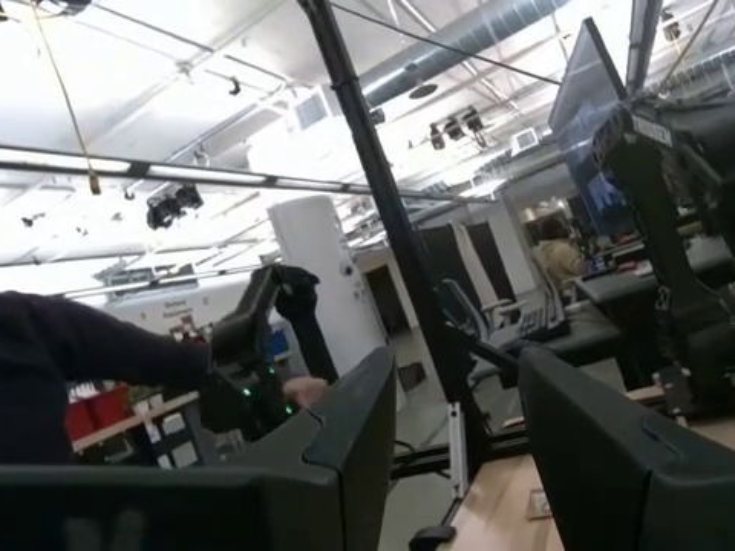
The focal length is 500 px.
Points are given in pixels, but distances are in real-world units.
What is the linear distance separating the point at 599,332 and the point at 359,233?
3.923m

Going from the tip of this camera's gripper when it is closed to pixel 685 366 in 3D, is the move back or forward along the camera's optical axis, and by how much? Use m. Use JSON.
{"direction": "forward", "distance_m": 0.548}

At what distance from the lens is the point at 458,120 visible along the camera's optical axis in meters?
5.017

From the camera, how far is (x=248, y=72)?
368.8 centimetres

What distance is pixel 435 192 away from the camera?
16.561 feet

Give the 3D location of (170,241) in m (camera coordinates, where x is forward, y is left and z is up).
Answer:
(5.012, 1.898, 0.334)

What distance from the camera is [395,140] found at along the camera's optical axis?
507.2cm

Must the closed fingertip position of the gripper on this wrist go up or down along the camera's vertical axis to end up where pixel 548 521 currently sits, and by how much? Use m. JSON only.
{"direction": "down", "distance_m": 0.265}

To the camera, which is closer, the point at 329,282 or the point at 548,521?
the point at 548,521

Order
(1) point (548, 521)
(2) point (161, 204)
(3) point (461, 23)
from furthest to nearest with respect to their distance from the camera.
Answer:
(2) point (161, 204), (3) point (461, 23), (1) point (548, 521)

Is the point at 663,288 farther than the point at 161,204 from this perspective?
No

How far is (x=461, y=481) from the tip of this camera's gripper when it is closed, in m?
0.692

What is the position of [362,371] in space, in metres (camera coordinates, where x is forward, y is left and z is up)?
(0.093, 0.001, -0.018)

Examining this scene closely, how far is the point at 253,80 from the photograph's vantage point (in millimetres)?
3792

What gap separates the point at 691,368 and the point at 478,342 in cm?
30.5

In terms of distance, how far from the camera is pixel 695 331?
622 mm

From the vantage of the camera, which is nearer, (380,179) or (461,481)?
(461,481)

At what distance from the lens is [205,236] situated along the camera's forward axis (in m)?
5.083

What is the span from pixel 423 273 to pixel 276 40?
319.9cm

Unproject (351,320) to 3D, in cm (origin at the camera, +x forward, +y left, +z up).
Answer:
(435.9, 13.0, -39.2)

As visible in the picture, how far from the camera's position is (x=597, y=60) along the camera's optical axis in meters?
0.987

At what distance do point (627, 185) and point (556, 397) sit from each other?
0.667 m

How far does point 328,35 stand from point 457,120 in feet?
14.681

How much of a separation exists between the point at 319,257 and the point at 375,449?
4.298m

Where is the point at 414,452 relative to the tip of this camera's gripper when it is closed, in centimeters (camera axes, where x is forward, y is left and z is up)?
(79.4, -6.6, -30.3)

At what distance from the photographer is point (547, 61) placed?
4537 millimetres

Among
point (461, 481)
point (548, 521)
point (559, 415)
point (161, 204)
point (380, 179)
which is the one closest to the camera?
point (559, 415)
